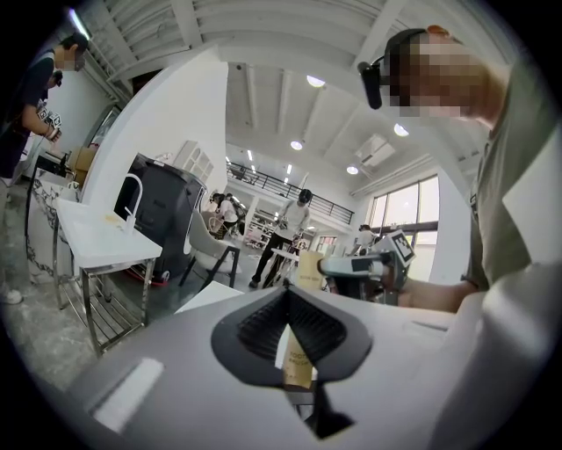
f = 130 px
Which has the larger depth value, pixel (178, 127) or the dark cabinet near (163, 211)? Pixel (178, 127) is further.
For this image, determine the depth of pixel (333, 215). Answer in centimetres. 652.8 cm.
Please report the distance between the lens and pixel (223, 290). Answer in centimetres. Around 57.3 cm.
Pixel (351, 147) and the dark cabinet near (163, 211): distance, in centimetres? Close to 666.7 cm.
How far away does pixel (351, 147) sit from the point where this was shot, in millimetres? I'd estimate 5038 mm.
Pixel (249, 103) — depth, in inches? Depth: 179.9 in.
